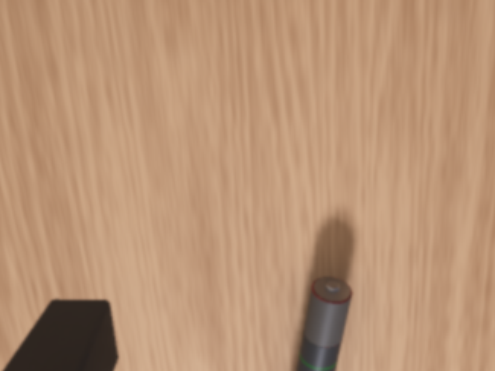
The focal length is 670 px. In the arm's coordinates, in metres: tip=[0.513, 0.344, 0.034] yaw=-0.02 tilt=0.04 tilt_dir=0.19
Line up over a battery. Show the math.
Battery: at (319, 351)
Spot straight below the gripper: (304, 168)
Error right in the image ≈ 0.003 m
Error up in the image ≈ -0.047 m
Image right, in the arm's axes = (cos(yaw), sin(yaw)) = (cos(-0.02), sin(-0.02)) = (1.000, -0.020)
Image up, in the arm's axes = (-sin(yaw), cos(yaw)) = (0.020, 1.000)
Move = error right · image right + error up · image up = 0.003 · (1.000, -0.020) + (-0.047) · (0.020, 1.000) = (0.002, -0.047) m
Target = tip + move = (0.513, 0.344) + (0.002, -0.047) = (0.515, 0.297) m
Length of the move = √(0.002² + (-0.047)²) = 0.047 m
Lined up already (within 0.02 m)? 0.047 ≥ 0.02, so no
